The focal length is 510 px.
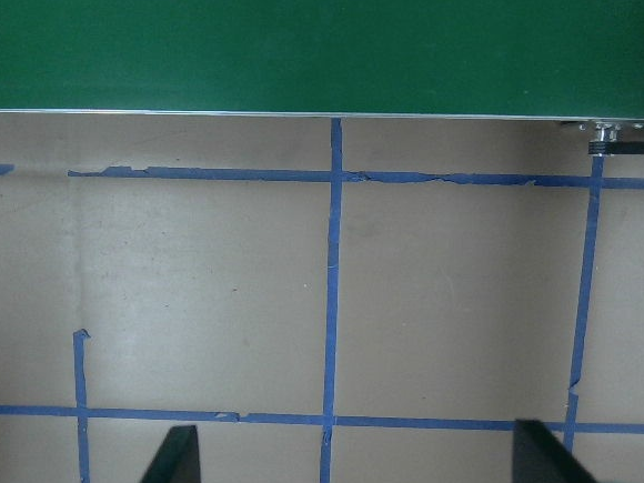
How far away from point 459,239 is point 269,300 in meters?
0.190

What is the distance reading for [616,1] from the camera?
389mm

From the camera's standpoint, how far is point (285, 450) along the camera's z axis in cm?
51.4

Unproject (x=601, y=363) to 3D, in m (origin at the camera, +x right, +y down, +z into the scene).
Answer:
(0.272, 0.119, 0.500)

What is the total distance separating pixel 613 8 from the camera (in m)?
0.389

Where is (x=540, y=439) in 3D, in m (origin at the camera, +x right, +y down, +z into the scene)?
(0.056, 0.051, 0.131)

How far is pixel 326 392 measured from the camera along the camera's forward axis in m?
0.506

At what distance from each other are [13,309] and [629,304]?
595 millimetres

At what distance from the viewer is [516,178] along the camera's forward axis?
47.7 centimetres

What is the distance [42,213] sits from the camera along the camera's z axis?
0.485 m

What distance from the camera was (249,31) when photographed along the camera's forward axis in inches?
15.30

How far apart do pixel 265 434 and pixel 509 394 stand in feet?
0.800

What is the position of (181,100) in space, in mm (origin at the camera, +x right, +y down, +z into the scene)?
(-108, -108, 395)

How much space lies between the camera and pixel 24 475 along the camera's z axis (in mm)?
521

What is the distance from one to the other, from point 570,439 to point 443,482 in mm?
133

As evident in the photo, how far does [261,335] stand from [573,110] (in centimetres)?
33.3

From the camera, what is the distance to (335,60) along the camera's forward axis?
391 millimetres

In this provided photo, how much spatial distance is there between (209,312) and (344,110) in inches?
9.22
